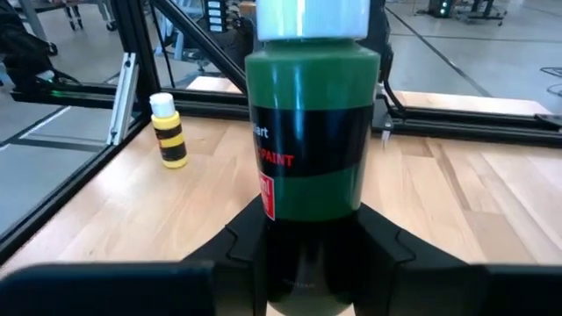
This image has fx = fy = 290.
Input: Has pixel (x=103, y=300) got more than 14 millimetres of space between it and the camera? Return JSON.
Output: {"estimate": true}
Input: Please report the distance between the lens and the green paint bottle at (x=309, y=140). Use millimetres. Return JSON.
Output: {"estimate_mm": 64}
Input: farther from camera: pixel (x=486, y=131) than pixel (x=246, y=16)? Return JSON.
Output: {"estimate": false}
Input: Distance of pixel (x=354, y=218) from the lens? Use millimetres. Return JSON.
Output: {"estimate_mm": 82}
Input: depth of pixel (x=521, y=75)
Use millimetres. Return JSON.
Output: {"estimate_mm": 3076}
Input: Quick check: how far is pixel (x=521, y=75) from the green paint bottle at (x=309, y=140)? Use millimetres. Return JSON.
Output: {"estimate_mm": 4084}
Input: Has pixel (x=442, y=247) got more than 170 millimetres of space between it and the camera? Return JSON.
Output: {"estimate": true}
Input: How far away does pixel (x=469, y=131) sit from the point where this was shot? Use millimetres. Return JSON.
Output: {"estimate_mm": 462}
